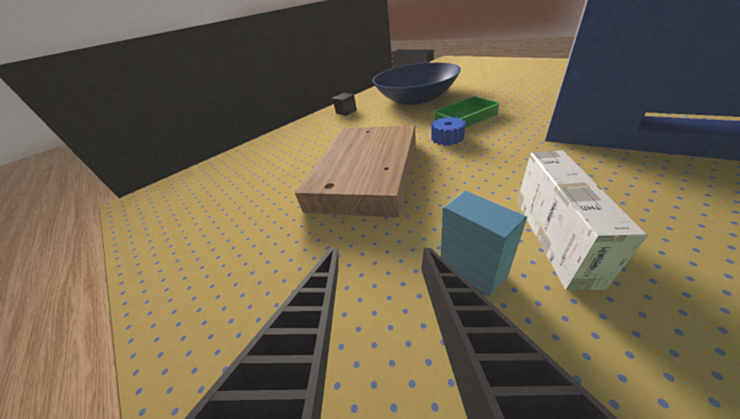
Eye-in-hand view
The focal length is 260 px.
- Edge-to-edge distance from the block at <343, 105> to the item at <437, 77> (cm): 4.3
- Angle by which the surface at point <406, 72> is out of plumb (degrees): 31
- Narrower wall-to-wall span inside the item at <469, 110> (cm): 5.2
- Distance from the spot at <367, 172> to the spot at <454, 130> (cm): 15.2
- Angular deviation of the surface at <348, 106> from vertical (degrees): 1
